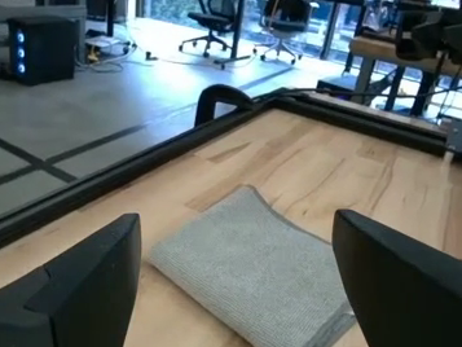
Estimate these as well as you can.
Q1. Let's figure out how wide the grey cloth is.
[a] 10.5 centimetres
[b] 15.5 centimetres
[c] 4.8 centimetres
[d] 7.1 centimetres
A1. [b]

